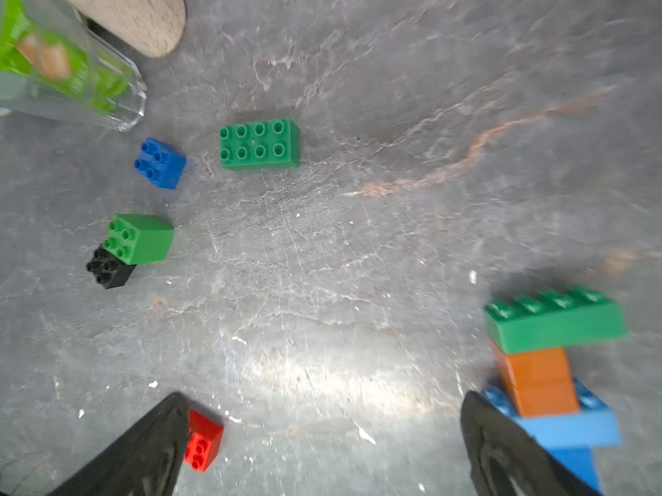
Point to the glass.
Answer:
(64, 73)

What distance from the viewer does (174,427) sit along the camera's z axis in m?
0.086

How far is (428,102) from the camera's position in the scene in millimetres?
209

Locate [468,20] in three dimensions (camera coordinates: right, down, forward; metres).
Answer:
(0.097, -0.151, 0.199)

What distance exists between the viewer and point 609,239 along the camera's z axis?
0.188m

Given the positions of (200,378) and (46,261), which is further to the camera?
(46,261)

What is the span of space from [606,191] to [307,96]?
22.2cm

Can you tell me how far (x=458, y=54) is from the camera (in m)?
0.202

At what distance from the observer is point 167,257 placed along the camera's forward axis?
0.274 metres

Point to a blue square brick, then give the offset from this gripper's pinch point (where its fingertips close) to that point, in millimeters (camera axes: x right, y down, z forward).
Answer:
(159,163), offset (-153, -122, 152)

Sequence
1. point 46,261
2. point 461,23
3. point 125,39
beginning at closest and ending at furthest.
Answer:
point 461,23, point 125,39, point 46,261

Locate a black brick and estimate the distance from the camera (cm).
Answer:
(109, 268), 26.2 cm

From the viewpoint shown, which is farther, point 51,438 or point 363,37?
point 51,438

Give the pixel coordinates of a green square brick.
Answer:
(139, 238)

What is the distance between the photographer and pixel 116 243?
0.787 ft

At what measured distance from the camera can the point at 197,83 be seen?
0.254 m

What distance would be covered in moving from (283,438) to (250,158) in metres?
0.235

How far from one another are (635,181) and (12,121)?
23.27 inches

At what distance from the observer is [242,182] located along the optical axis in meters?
0.250

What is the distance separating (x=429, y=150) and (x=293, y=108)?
11.6 centimetres

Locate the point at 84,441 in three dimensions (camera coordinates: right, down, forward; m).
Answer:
(-0.287, 0.210, 0.317)
